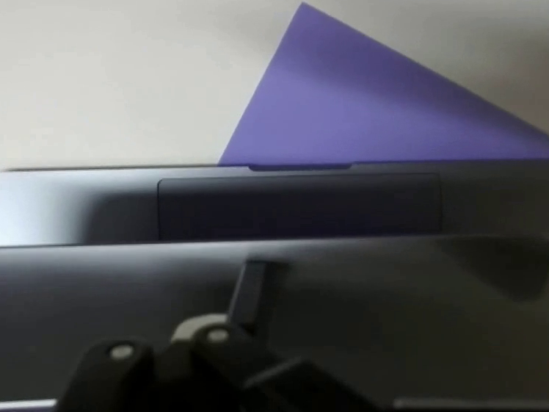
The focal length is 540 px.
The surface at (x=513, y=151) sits 266 mm from the camera.
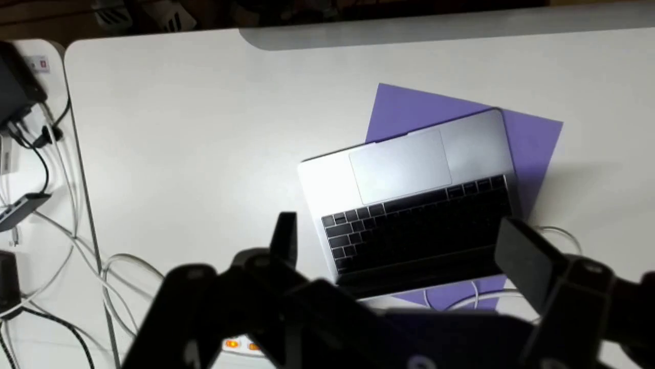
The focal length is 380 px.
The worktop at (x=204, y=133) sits 611 mm from the camera.
